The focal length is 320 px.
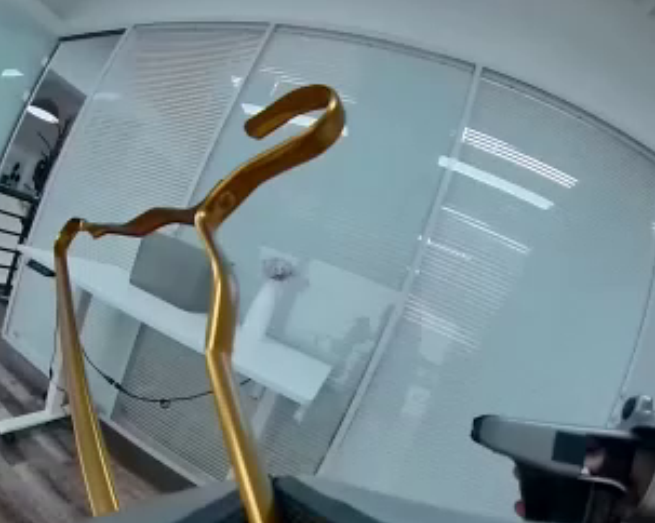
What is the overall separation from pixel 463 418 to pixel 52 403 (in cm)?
184.7

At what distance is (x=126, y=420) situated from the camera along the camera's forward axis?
1370 mm

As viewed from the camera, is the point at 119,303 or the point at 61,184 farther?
the point at 61,184

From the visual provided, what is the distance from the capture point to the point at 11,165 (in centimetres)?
202.1

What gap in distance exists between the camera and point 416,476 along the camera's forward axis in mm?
1207

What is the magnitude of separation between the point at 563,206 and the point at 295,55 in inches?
60.12

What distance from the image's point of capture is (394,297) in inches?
54.39

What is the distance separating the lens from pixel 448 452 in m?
1.220

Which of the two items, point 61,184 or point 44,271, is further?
point 61,184

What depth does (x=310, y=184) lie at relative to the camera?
152.1 centimetres

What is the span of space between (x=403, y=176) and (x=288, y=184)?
520mm

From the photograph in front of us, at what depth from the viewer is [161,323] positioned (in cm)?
81.7

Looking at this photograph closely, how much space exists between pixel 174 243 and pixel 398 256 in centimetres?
92.4

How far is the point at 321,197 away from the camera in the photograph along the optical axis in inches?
59.17

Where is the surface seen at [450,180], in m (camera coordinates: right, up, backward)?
(0.549, 0.367, -1.458)

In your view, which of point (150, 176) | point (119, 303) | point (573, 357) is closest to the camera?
point (119, 303)

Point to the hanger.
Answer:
(221,273)

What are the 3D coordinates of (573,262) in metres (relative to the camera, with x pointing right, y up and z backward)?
(1.110, 0.031, -1.345)
